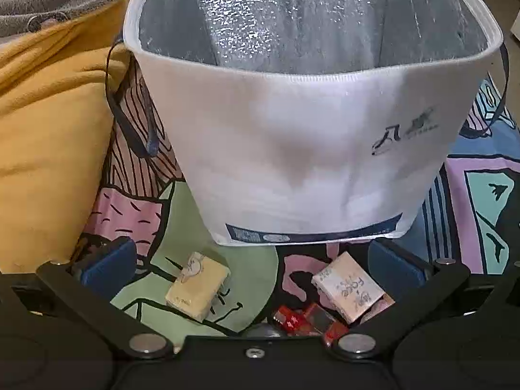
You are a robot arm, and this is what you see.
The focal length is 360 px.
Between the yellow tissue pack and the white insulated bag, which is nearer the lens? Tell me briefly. Should be the white insulated bag.
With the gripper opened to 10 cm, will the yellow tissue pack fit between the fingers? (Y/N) Y
